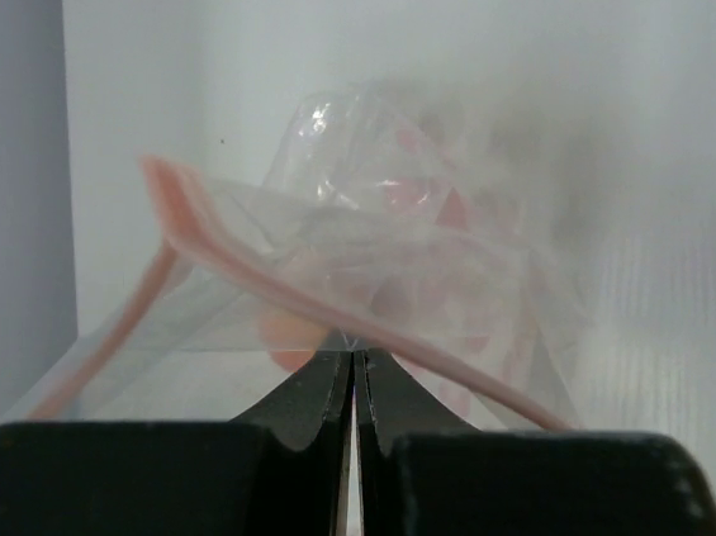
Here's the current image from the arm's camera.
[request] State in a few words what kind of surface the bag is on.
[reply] a plain white surface
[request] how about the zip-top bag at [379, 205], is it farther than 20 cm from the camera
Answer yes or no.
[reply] yes
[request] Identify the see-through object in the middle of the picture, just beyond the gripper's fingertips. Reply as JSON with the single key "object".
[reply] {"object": "clear plastic bag"}
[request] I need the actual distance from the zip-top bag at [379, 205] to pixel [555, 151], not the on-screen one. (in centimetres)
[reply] 10.8 cm
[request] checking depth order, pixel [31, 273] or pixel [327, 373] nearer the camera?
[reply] pixel [327, 373]
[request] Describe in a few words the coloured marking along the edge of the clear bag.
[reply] a pinkish-orange stripe
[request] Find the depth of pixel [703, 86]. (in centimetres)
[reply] 20.1 cm
